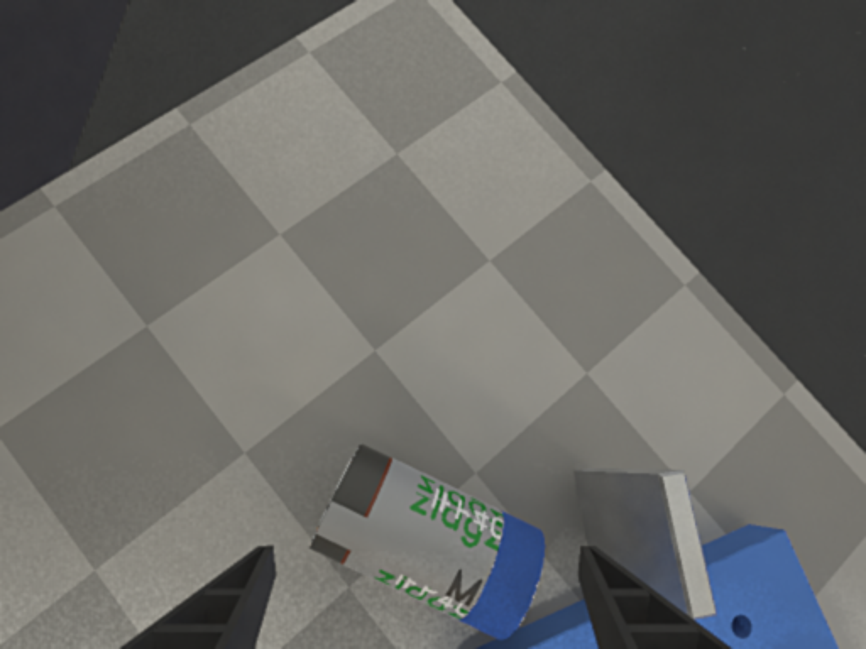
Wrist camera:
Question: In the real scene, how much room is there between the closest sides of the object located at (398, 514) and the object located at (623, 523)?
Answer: 20 millimeters

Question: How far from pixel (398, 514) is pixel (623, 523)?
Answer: 64 millimeters

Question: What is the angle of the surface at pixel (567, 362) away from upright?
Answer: 90°

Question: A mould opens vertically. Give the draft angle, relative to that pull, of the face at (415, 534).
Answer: 89°

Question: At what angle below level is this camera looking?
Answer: 75°

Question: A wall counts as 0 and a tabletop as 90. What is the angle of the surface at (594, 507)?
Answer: 0°

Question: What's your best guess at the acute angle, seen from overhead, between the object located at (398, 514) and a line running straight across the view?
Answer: 25°

